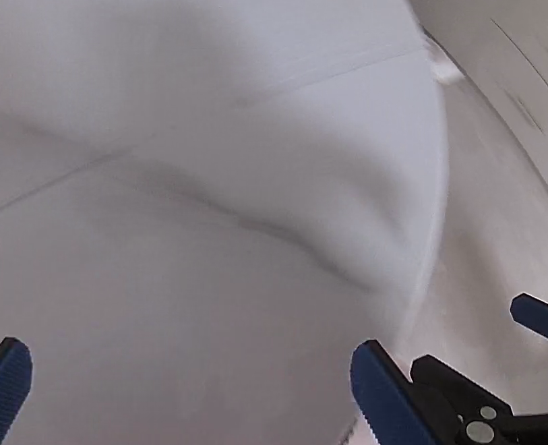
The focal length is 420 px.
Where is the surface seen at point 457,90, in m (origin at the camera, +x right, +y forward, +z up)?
(0.829, 1.650, 0.570)

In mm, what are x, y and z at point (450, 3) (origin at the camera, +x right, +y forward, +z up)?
(829, 1551, 953)

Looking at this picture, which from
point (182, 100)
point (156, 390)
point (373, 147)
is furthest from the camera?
point (373, 147)

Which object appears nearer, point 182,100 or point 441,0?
point 182,100

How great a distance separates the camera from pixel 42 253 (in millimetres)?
210

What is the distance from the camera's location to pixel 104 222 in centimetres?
23.0

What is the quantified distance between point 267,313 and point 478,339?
3.986 ft

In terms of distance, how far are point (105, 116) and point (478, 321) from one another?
4.291 feet

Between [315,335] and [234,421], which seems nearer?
[234,421]

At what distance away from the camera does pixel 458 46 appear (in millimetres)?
1648

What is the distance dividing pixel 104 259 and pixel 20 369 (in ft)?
0.43

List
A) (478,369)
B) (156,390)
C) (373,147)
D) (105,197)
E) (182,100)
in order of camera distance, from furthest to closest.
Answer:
1. (478,369)
2. (373,147)
3. (182,100)
4. (105,197)
5. (156,390)

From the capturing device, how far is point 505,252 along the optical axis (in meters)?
1.38

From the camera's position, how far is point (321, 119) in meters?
0.31

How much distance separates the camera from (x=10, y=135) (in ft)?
0.75

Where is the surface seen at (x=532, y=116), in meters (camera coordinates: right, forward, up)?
(1.144, 1.515, 0.451)

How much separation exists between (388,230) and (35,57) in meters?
0.29

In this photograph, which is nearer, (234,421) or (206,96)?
(234,421)

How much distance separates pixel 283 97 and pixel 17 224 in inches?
8.25

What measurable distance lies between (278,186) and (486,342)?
1235mm

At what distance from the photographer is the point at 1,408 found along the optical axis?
0.264 feet

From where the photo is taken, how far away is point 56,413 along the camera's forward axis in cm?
18.1

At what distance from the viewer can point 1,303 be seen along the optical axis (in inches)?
7.55
